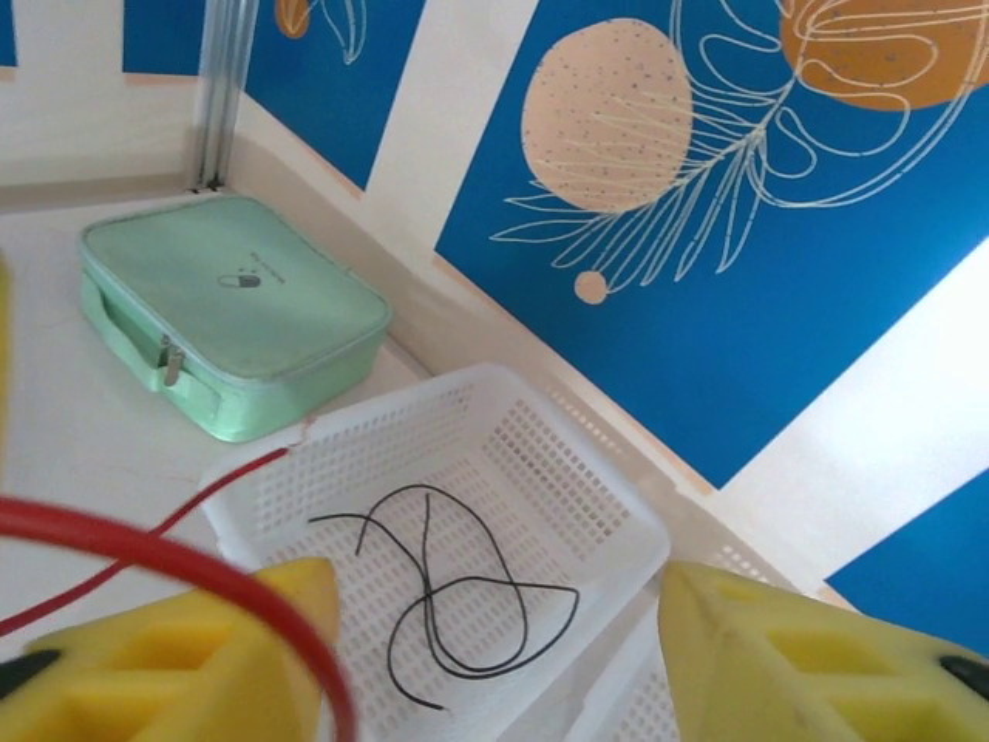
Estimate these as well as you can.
the mint-green fabric zip case width: 10.7 inches
the white perforated plastic basket at pixel (472, 432) vs the mint-green fabric zip case farther: the white perforated plastic basket
